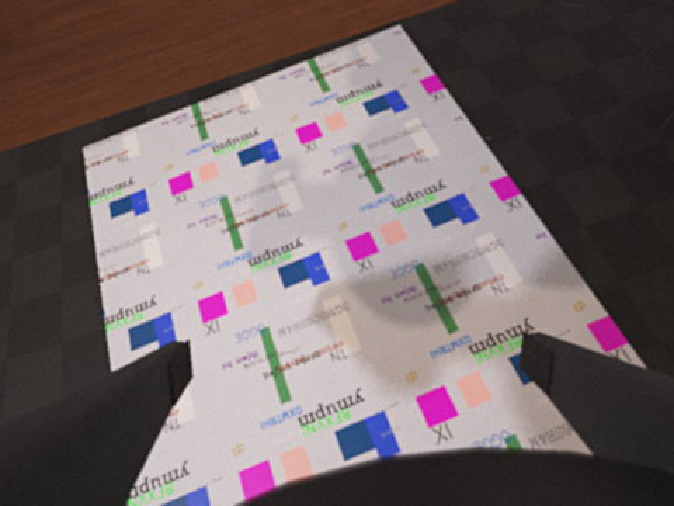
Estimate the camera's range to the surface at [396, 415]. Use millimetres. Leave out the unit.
157
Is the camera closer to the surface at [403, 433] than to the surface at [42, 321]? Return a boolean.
true
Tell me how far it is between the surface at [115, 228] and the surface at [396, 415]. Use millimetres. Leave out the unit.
172
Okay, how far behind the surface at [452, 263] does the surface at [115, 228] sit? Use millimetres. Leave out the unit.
29
